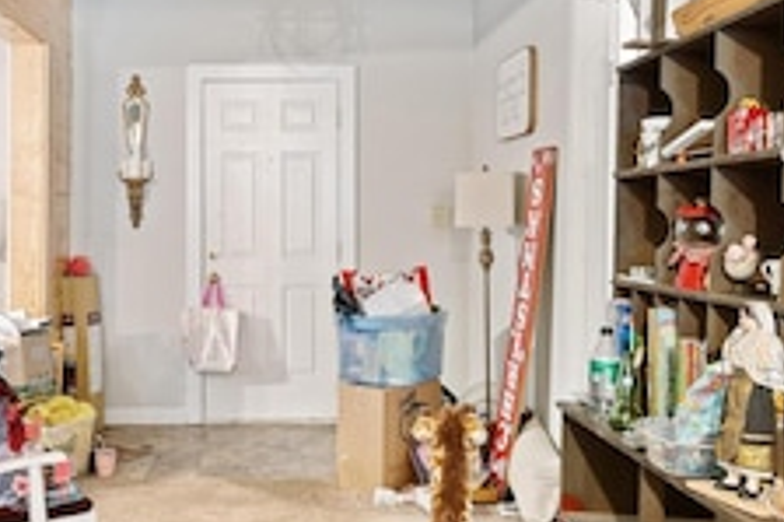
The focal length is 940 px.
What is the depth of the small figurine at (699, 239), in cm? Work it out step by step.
Edge pixels: (702, 200), (688, 291)
Real size ≈ 20.7 cm
Size in the image = √((702 - 688)² + (291 - 200)²) = 92 px
Distance from the camera = focal length × real size / size in the image = 940 × 20.7 / 92 = 211.5 cm
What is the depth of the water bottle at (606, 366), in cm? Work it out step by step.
Edge pixels: (608, 325), (606, 415)
Real size ≈ 23.9 cm
Size in the image = √((608 - 606)² + (415 - 325)²) = 90 px
Distance from the camera = focal length × real size / size in the image = 940 × 23.9 / 90 = 249.6 cm
